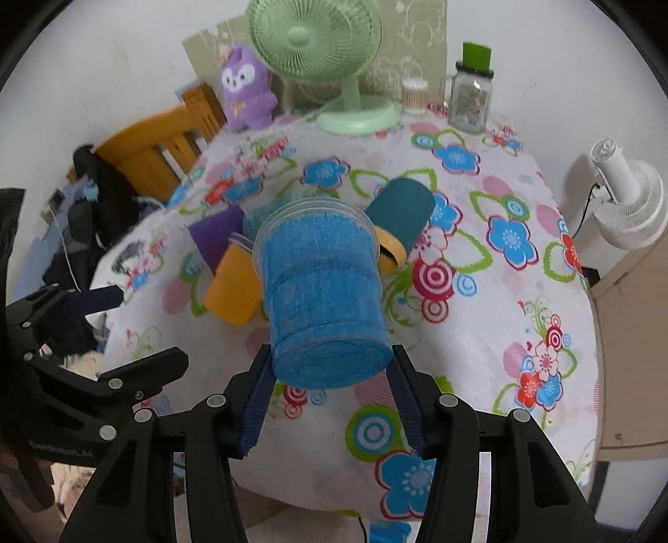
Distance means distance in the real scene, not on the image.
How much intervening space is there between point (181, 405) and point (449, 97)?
0.76 meters

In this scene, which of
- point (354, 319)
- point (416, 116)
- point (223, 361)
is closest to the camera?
point (354, 319)

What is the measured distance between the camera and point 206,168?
1.487 feet

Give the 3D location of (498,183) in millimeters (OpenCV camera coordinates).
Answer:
(259, -159, 316)

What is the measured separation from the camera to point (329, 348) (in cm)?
9.3

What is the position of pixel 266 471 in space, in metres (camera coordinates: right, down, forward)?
(-0.065, 0.185, 0.200)

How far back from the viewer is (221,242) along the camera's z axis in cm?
27.9

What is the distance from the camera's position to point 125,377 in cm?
8.3

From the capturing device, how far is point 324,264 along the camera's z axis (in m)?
0.11

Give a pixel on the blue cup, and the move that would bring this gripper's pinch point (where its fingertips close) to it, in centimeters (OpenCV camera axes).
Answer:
(324, 293), offset (-0.4, -3.4, -2.9)

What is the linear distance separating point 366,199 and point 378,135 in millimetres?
173

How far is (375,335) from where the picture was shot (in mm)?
96

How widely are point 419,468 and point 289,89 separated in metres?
0.73

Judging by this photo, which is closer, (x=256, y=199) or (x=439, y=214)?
(x=439, y=214)

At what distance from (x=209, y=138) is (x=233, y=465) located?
738 millimetres

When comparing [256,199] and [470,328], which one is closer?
[470,328]

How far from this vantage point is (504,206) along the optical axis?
11.61 inches

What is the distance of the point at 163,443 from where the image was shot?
0.186ft
